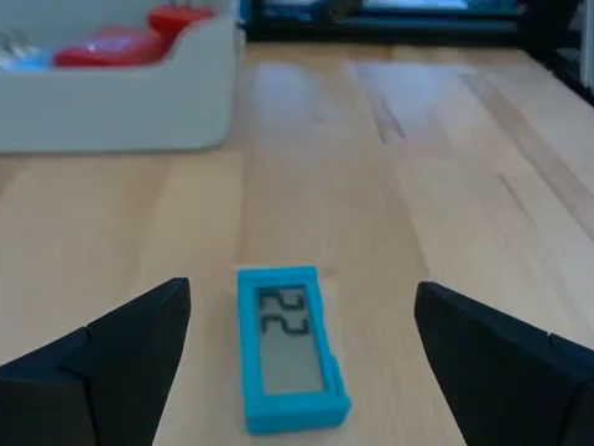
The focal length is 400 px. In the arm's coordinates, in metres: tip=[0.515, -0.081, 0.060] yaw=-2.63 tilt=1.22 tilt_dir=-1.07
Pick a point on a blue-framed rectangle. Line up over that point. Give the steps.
Blue-framed rectangle: pixel (280, 413)
Going straight down, the gripper lands at: (287, 384)
Error right in the picture ≈ -0.003 m
Error up in the picture ≈ -0.011 m
Picture right, in the arm's axes = (cos(yaw), sin(yaw)) = (cos(-2.63), sin(-2.63)) = (-0.872, -0.490)
Picture up, in the arm's axes = (-sin(yaw), cos(yaw)) = (0.490, -0.872)
Move = error right × picture right + error up × picture up = -0.003 × (-0.872, -0.490) + (-0.011) × (0.490, -0.872) = (-0.003, 0.011) m
Goal = tip + move = (0.515, -0.081) + (-0.003, 0.011) = (0.512, -0.070) m
Length of the move = √((-0.003)² + 0.011²) = 0.011 m
Lined up to begin with (within 0.02 m)? 0.011 < 0.02, so yes
